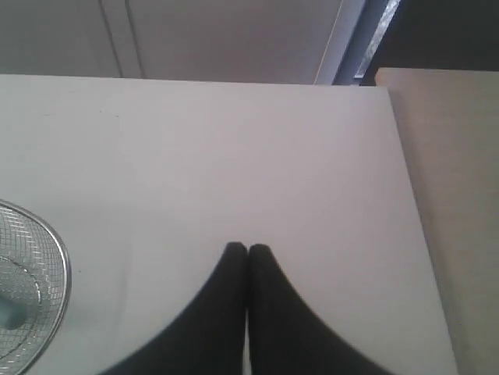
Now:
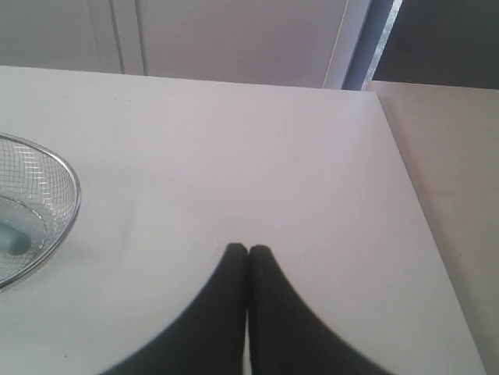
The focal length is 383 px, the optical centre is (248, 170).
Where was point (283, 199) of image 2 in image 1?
[285, 237]
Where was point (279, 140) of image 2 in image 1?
[280, 159]
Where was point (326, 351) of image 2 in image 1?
on the gripper
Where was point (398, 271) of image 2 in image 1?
[403, 318]
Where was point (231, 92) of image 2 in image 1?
[226, 96]
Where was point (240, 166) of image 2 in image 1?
[239, 196]
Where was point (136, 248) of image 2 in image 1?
[135, 306]
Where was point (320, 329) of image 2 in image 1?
on the gripper
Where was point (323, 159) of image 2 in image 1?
[327, 183]
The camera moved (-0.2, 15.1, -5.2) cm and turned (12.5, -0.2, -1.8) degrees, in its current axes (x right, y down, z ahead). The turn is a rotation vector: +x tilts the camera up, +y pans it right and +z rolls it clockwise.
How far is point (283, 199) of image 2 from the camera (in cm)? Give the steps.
Match in image 1: (285, 237)
Lens distortion: small
Without the rotation = (285, 237) rotated by (-12.5, 0.2, 1.8) degrees = (285, 329)
Disparity in y = 329 - 199 = 130 px
Pixels from centre = 329 - 170 = 159 px
Depth = (focal length * move down - pixels from centre * move ahead) / disparity = (383 * 15.1 - 159 * (-5.2)) / 130 = (5783.3 - (-826.8)) / 130 = 6610.1 / 130 = 50.8 cm
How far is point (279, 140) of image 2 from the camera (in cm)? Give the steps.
Match in image 1: (280, 159)
Lens distortion: small
Without the rotation = (280, 159) rotated by (-12.5, 0.2, 1.8) degrees = (281, 245)
Disparity in y = 245 - 140 = 105 px
Pixels from centre = 245 - 170 = 75 px
Depth = (focal length * move down - pixels from centre * move ahead) / disparity = (383 * 15.1 - 75 * (-5.2)) / 105 = (5783.3 - (-390)) / 105 = 6173.3 / 105 = 58.8 cm
